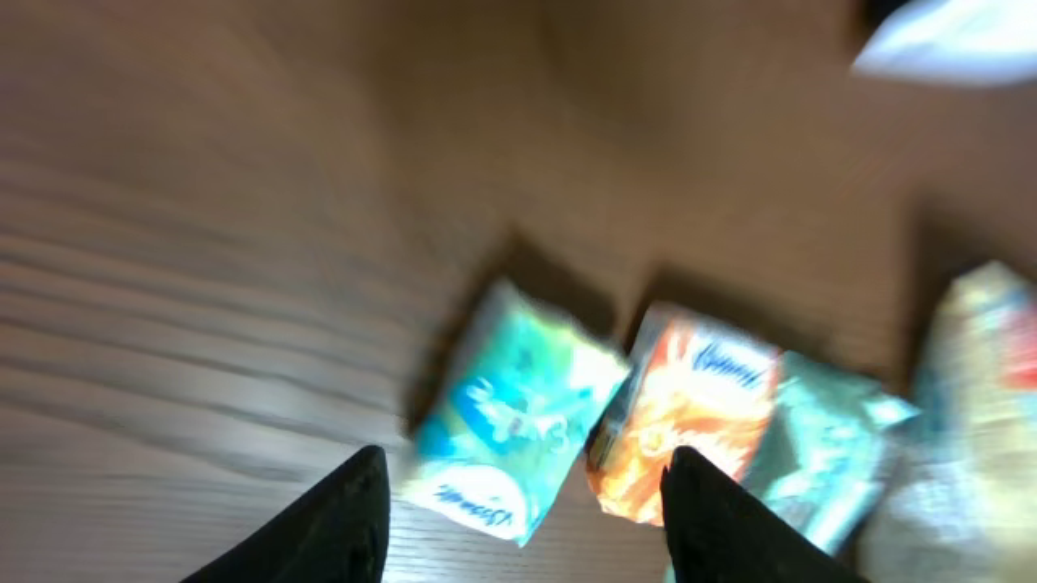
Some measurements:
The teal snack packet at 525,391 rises 3.4 centimetres from the work surface.
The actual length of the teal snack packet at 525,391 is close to 7.6 centimetres.
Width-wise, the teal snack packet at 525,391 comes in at 5.0 centimetres.
